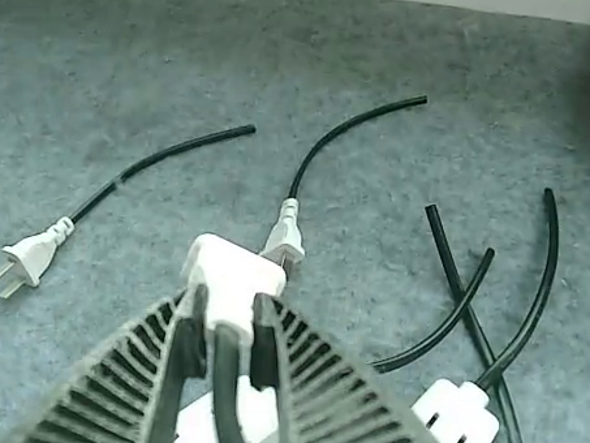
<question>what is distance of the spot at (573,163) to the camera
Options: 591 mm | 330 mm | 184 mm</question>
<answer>330 mm</answer>
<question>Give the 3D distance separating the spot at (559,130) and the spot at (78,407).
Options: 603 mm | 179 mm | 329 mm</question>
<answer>329 mm</answer>
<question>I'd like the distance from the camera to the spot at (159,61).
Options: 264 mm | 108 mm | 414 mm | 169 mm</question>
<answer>414 mm</answer>
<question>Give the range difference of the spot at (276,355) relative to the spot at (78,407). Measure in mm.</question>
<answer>21 mm</answer>
